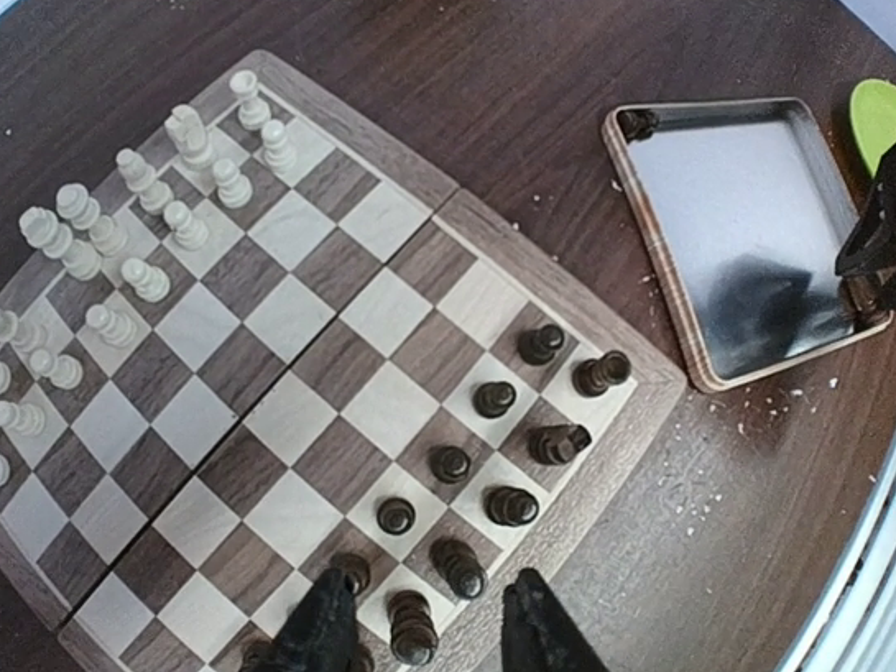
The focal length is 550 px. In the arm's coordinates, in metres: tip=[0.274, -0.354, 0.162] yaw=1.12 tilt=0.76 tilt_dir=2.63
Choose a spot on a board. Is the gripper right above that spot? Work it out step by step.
Board: at (224, 451)
Where the gripper would land: (411, 539)
Gap right in the picture ~ -0.079 m
Gap up in the picture ~ 0.033 m
Picture right, in the arm's axes = (cos(yaw), sin(yaw)) = (cos(1.12), sin(1.12)) = (0.436, 0.900)
Picture up, in the arm's axes = (-sin(yaw), cos(yaw)) = (-0.900, 0.436)
Move = gap right * picture right + gap up * picture up = -0.079 * (0.436, 0.900) + 0.033 * (-0.900, 0.436) = (-0.064, -0.057) m
Goal = tip + move = (0.274, -0.354) + (-0.064, -0.057) = (0.210, -0.411) m
Distance to move = sqrt((-0.064)**2 + (-0.057)**2) = 0.086 m
Lined up (within 0.02 m)? 0.086 >= 0.02, so no
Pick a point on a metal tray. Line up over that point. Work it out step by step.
Metal tray: at (735, 191)
Where the gripper would land: (411, 539)
Gap right in the picture ~ 0.194 m
Gap up in the picture ~ 0.186 m
Picture right, in the arm's axes = (cos(yaw), sin(yaw)) = (cos(1.12), sin(1.12)) = (0.436, 0.900)
Picture up, in the arm's axes = (-sin(yaw), cos(yaw)) = (-0.900, 0.436)
Move = gap right * picture right + gap up * picture up = 0.194 * (0.436, 0.900) + 0.186 * (-0.900, 0.436) = (-0.083, 0.256) m
Goal = tip + move = (0.274, -0.354) + (-0.083, 0.256) = (0.191, -0.098) m
Distance to move = sqrt((-0.083)**2 + 0.256**2) = 0.269 m
Lined up before moving (within 0.02 m)? 0.269 >= 0.02, so no
